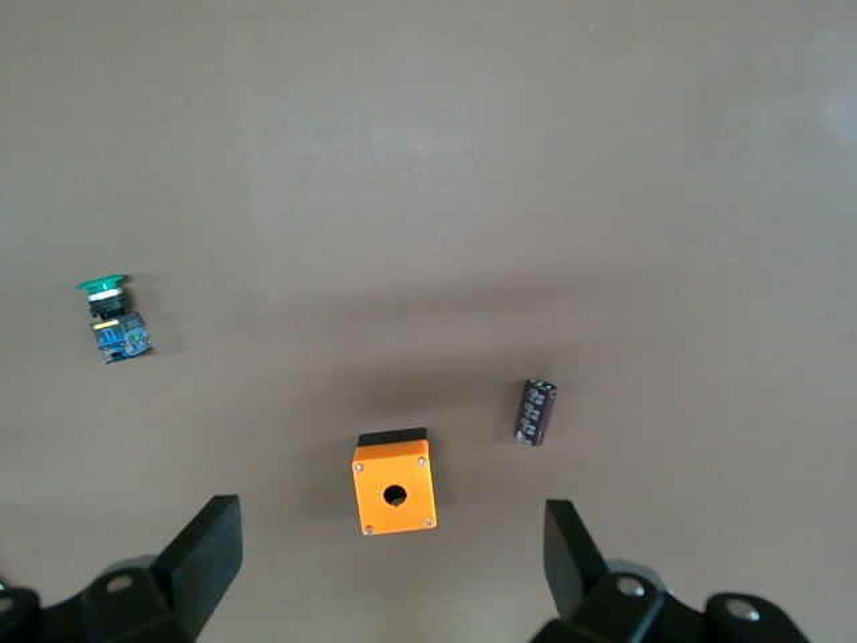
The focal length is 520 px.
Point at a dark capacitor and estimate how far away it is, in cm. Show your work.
Location: (536, 410)
Endpoints: (525, 445), (542, 379)
Size in pixels = √((542 − 525)² + (445 − 379)²) = 68 px
Actual size ≈ 6.9 cm
Distance = focal length × actual size / size in pixels = 520 × 6.9 / 68 = 52.8 cm
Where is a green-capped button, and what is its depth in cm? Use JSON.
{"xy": [110, 318], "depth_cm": 47.9}
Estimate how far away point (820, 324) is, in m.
0.536
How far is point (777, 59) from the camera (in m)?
0.477
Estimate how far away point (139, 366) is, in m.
0.518
